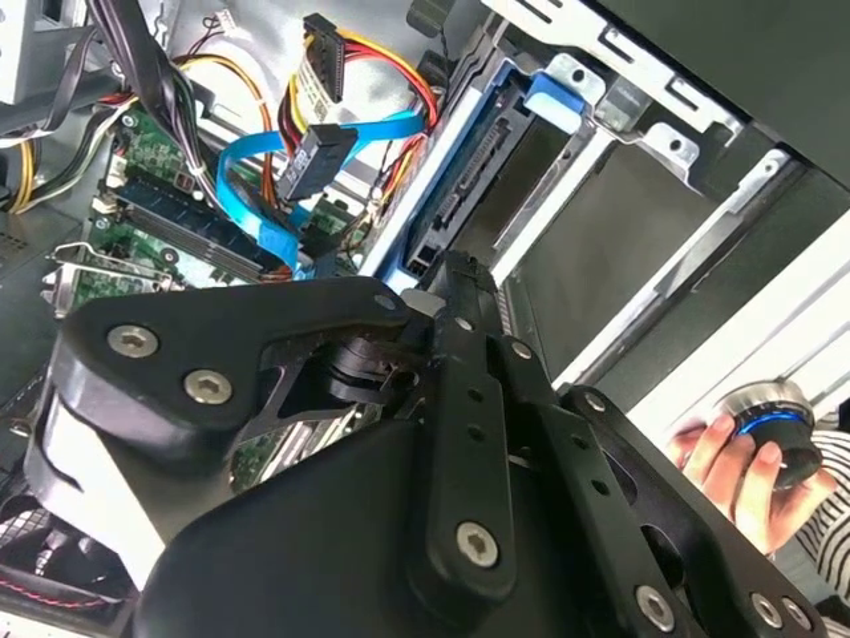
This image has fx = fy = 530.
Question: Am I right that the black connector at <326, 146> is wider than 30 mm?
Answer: No

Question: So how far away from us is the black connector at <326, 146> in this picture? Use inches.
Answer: Roughly 5.3 in

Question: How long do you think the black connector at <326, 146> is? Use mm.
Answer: Roughly 24 mm

